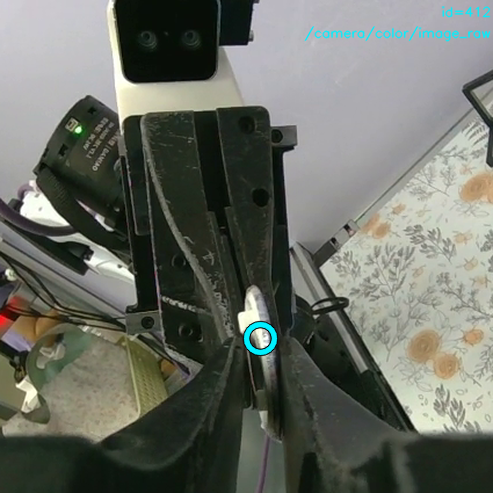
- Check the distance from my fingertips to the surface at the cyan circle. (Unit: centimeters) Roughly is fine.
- 1 centimeter
